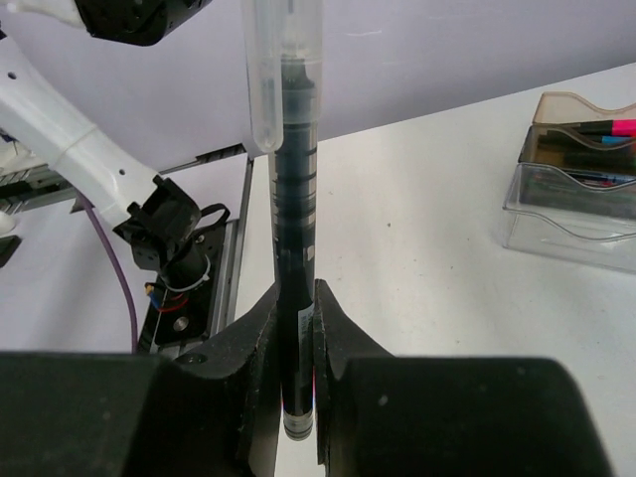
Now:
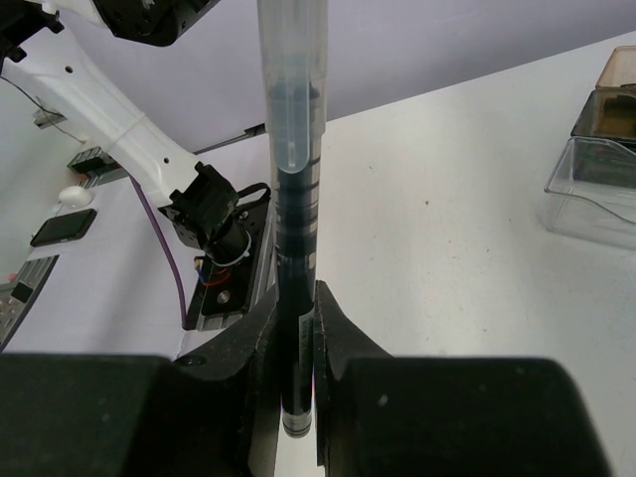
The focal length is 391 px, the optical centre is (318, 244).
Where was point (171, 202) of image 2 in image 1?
[129, 216]
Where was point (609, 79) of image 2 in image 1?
[540, 118]
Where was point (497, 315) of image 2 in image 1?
[467, 327]
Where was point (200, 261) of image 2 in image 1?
[151, 288]
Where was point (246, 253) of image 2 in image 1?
[206, 277]
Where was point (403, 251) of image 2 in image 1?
[370, 271]
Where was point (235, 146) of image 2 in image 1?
[186, 171]
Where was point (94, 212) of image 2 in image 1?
[18, 239]
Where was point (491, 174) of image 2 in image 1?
[446, 198]
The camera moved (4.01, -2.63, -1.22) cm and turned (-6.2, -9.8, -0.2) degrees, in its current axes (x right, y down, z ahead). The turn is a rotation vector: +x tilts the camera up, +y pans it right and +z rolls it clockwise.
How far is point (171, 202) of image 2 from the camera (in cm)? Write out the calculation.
Match in image 1: (129, 216)
Lens distortion: small
Without the rotation = (129, 216) rotated by (6.2, 9.8, 0.2) degrees = (204, 176)
Parallax in x = 204 - 171 = 33 px
Pixels from centre = 204 - 318 = -114 px
Depth = (focal length × move right - pixels from centre × move ahead) / parallax = (391 × 4.01 - (-114) × (-1.22)) / 33 = (1567.91 - 139.08) / 33 = 1428.83 / 33 = 43.3 cm
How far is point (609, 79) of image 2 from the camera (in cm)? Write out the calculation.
Match in image 1: (540, 118)
Lens distortion: small
Without the rotation = (540, 118) rotated by (6.2, 9.8, 0.2) degrees = (653, 50)
Parallax in x = 653 - 609 = 44 px
Pixels from centre = 653 - 318 = 335 px
Depth = (focal length × move right - pixels from centre × move ahead) / parallax = (391 × 4.01 - 335 × (-1.22)) / 44 = (1567.91 - (-408.7)) / 44 = 1976.61 / 44 = 44.9 cm
